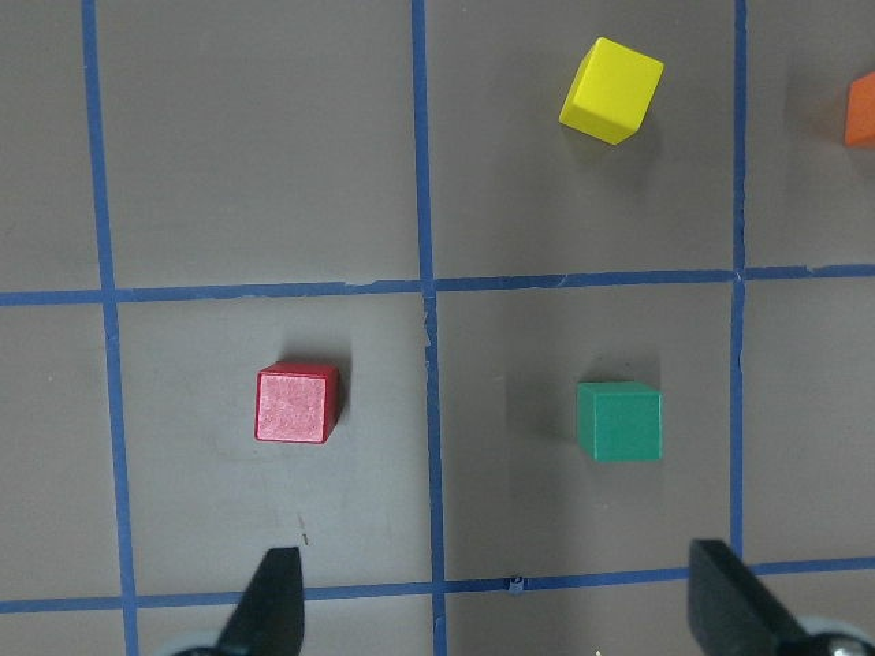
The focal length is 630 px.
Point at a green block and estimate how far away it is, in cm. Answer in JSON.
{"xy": [618, 413], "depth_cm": 44.8}
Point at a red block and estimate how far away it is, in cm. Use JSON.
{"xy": [295, 402], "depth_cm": 44.0}
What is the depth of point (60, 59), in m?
0.46
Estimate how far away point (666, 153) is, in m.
0.48
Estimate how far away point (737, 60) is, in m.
0.48
